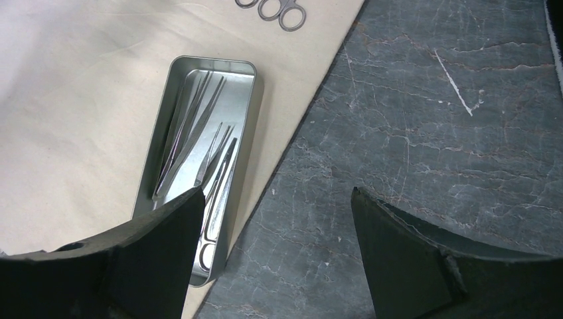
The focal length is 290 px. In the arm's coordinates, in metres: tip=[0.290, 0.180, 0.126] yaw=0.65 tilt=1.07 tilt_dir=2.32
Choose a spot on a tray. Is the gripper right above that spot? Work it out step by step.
Tray: at (235, 112)
Going straight down, the gripper lands at: (300, 200)
Gap right in the picture ≈ -0.062 m
Gap up in the picture ≈ 0.086 m
Picture right, in the arm's axes = (cos(yaw), sin(yaw)) = (cos(0.65), sin(0.65)) = (0.796, 0.605)
Picture up, in the arm's axes = (-sin(yaw), cos(yaw)) = (-0.605, 0.796)
Move = gap right × picture right + gap up × picture up = -0.062 × (0.796, 0.605) + 0.086 × (-0.605, 0.796) = (-0.101, 0.031) m
New position = tip + move = (0.290, 0.180) + (-0.101, 0.031) = (0.189, 0.211) m
Distance to move = √((-0.101)² + 0.031²) = 0.106 m
Lined up (within 0.02 m)? 0.106 ≥ 0.02, so no
